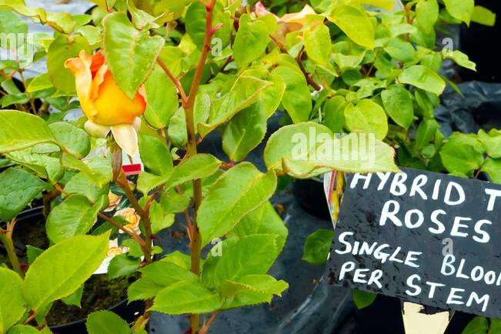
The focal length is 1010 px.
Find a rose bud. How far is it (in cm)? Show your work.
Pixel: (106, 101)
Opposite edges: (78, 55), (136, 153)
Apparent size = sqrt((136 - 78)**2 + (153 - 55)**2) = 114 px
Actual size ~ 7.1 cm
Distance from the camera = focal length * actual size / apparent size = 1010 * 7.1 / 114 = 62.9 cm
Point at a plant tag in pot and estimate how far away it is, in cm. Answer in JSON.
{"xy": [442, 258], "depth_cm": 81.6}
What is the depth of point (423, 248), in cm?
82.2
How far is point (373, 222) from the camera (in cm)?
83.1
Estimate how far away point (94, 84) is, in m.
0.630
